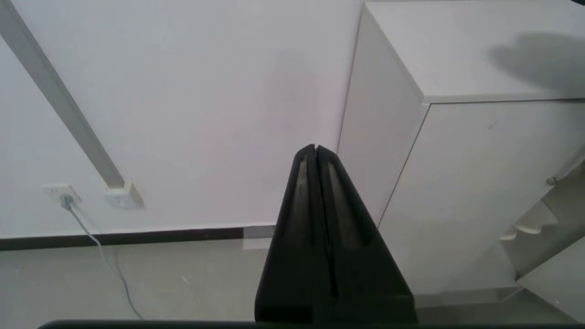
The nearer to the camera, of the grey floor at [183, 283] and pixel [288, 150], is pixel [288, 150].
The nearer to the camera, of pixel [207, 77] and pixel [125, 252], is pixel [207, 77].
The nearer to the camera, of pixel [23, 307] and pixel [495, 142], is pixel [495, 142].
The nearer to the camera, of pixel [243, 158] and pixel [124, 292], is pixel [243, 158].
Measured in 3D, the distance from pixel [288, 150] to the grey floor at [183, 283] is 48.1cm.
